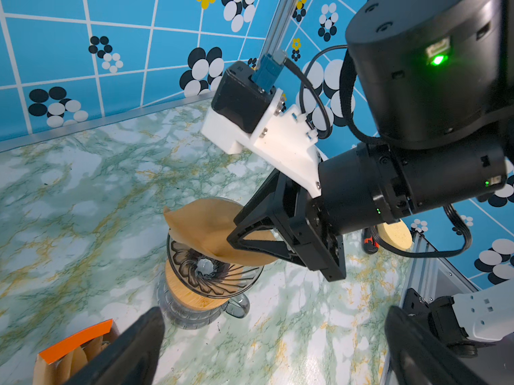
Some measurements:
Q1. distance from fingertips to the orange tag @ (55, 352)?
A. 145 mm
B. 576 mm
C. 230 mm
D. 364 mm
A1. C. 230 mm

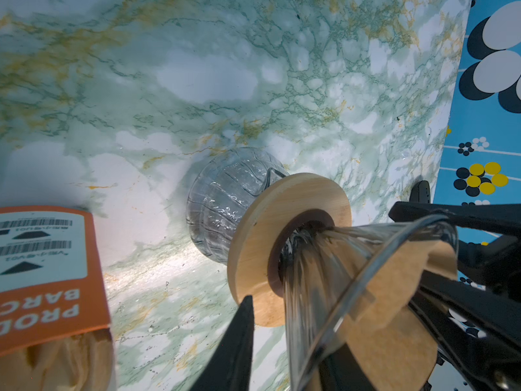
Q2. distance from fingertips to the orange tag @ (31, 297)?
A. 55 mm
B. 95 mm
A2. B. 95 mm

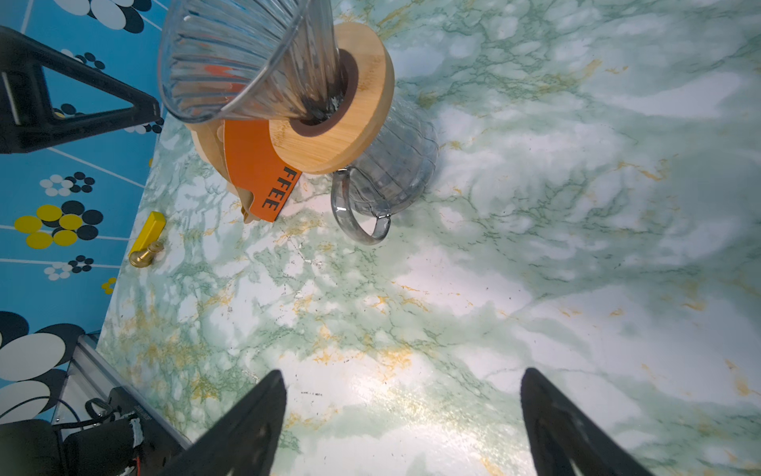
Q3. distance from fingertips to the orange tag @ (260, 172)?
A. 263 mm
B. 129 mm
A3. A. 263 mm

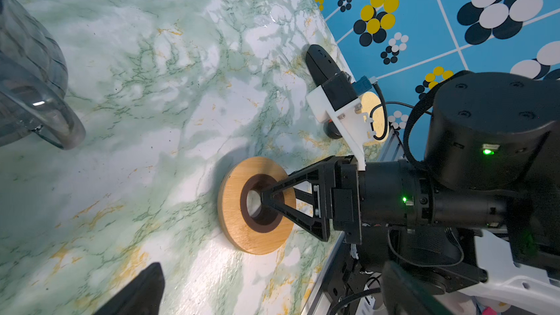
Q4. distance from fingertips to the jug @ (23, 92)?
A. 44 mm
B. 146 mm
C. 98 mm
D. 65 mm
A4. B. 146 mm

